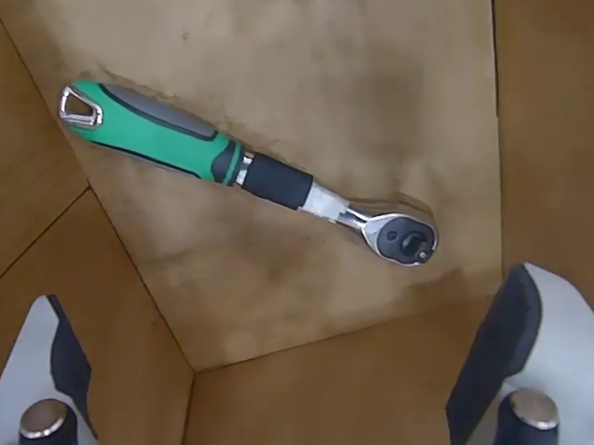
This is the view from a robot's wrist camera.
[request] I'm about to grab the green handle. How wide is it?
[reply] around 0.028 m
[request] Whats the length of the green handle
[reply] around 0.085 m
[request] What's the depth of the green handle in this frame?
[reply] around 0.205 m
